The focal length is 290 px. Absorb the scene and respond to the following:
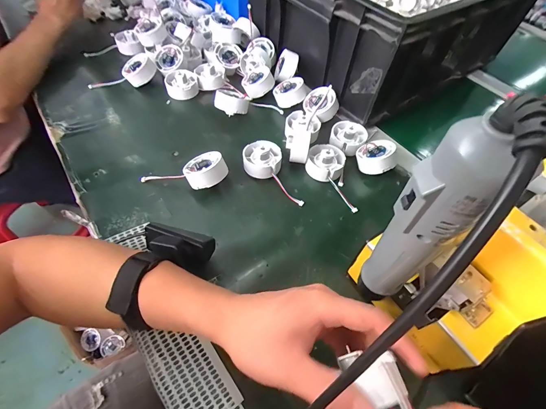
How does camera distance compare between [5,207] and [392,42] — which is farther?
[5,207]

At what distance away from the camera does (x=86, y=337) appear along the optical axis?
0.75 metres

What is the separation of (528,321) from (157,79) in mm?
603

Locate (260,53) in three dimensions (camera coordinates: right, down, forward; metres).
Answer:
(-0.022, -0.267, 0.512)

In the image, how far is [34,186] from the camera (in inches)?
27.63

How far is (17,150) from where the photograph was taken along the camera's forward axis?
0.67m

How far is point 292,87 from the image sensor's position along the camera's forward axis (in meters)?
0.49

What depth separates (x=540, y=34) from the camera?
0.76 metres

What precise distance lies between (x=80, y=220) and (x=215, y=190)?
165 mm

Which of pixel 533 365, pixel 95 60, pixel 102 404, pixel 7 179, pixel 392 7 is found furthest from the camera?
pixel 7 179

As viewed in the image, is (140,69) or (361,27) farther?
(140,69)

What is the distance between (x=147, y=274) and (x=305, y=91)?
383mm

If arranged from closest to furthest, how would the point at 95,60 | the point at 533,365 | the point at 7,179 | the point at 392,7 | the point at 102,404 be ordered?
the point at 533,365
the point at 102,404
the point at 392,7
the point at 95,60
the point at 7,179

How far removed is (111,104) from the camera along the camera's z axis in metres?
0.51

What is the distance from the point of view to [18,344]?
937mm

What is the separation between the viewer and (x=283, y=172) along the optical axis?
17.50 inches

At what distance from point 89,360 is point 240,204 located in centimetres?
63.8

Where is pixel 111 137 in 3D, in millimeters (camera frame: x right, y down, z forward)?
(-252, -106, 452)

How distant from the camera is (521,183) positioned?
0.268 ft

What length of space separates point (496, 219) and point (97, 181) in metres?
0.44

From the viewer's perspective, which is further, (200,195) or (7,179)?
(7,179)

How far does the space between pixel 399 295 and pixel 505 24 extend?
619mm

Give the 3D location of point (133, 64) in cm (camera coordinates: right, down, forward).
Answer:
(-24.6, -24.7, 51.1)
